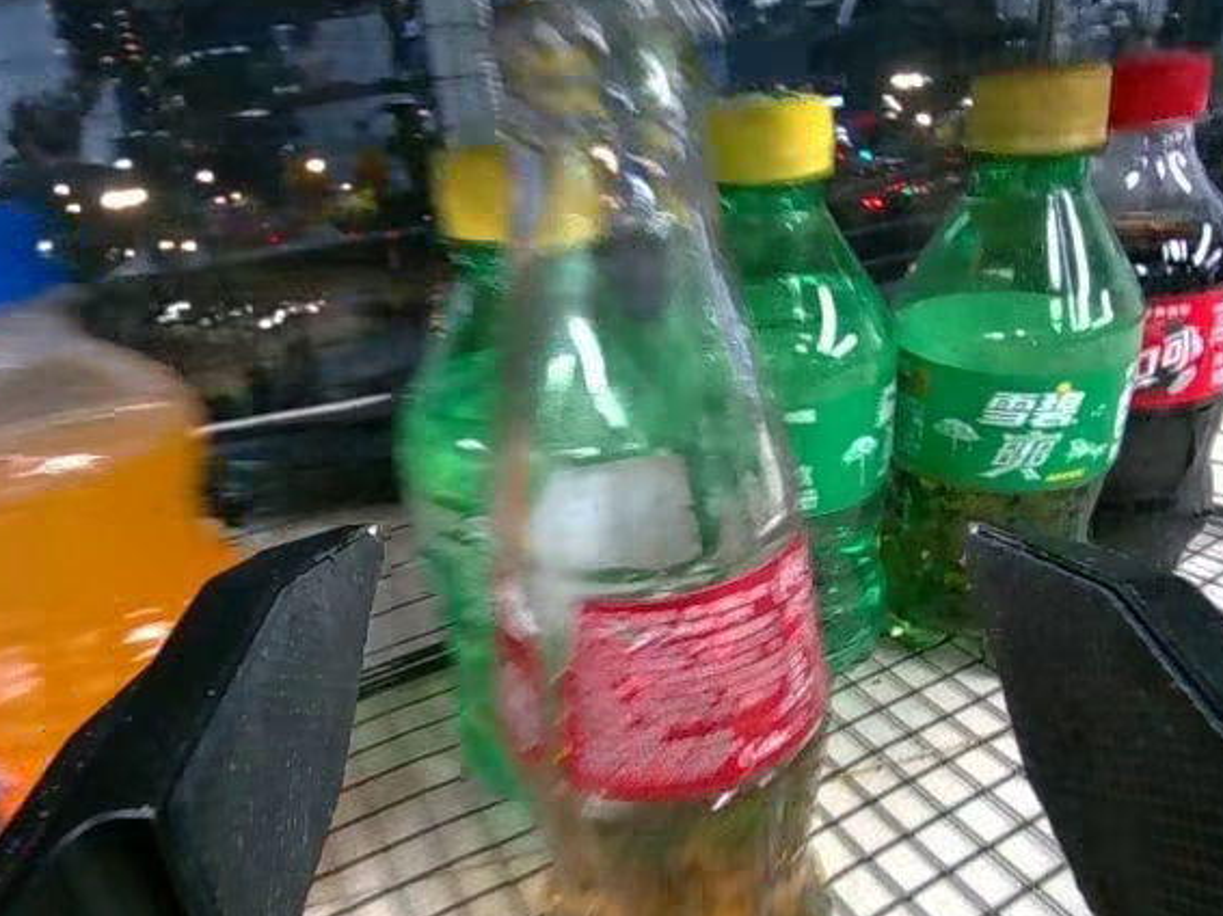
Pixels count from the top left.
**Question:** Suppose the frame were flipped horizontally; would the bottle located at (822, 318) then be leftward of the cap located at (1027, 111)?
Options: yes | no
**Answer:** no

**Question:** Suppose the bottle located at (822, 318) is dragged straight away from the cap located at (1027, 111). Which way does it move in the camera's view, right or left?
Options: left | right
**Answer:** left

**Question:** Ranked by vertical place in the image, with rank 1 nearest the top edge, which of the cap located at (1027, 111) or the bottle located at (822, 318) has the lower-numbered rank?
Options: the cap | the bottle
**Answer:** the cap

